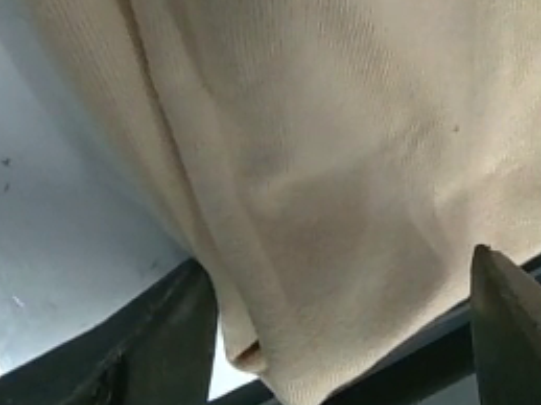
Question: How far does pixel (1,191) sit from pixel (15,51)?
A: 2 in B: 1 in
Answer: B

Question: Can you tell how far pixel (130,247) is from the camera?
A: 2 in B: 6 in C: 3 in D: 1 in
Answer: B

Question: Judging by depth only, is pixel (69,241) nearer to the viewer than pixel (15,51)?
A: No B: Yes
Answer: A

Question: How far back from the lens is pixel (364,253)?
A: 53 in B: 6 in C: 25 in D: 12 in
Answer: B

